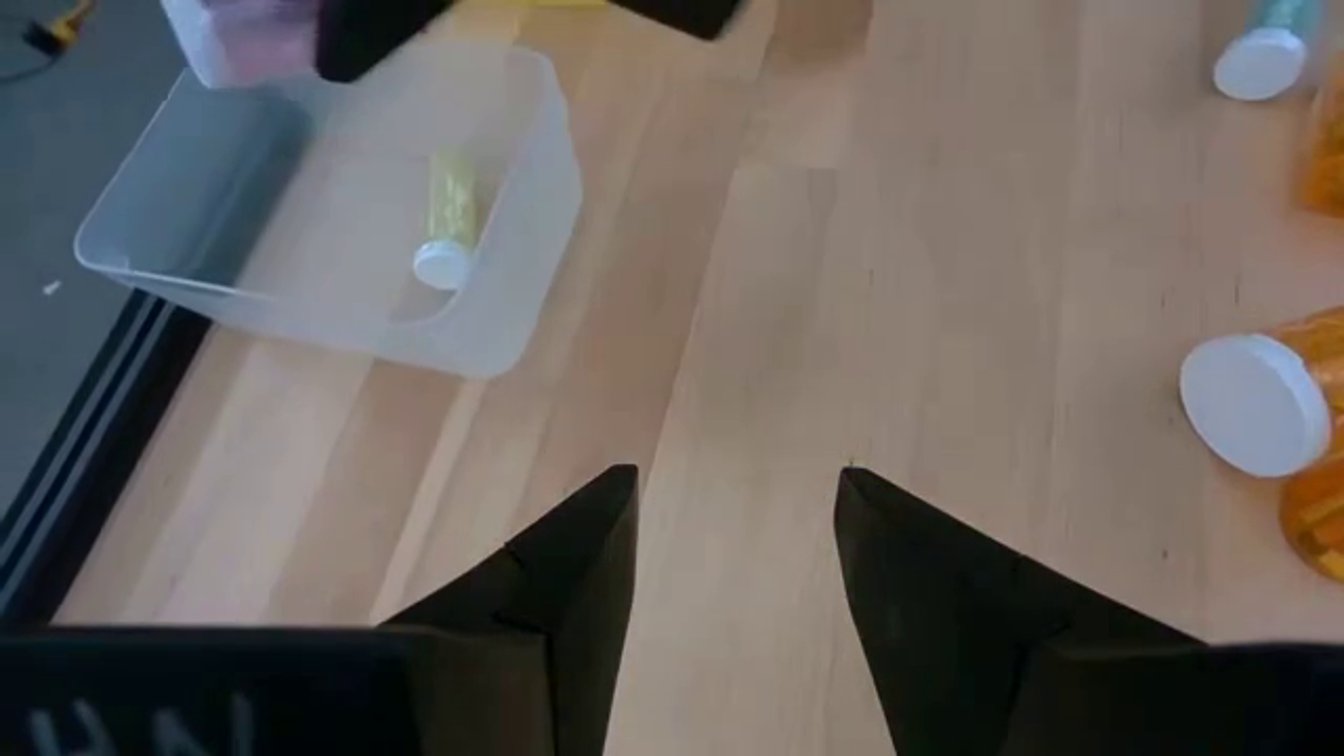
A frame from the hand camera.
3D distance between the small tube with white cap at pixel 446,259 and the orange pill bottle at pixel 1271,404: 12 inches
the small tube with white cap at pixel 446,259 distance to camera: 12 inches
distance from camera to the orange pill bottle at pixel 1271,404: 8 inches
